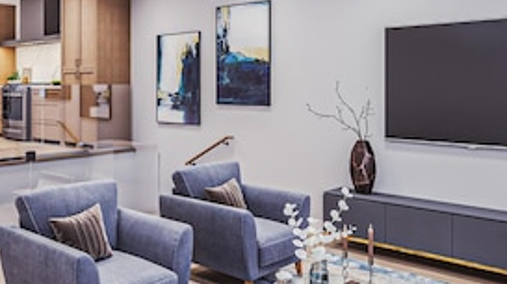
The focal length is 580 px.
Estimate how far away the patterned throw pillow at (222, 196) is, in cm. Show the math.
Opposite edges: (204, 194), (243, 194)
Physical size ≈ 29.6 cm
Apparent size = 243 − 204 = 39 px
Distance from the camera = focal length × physical size / apparent size = 580 × 29.6 / 39 = 440.2 cm
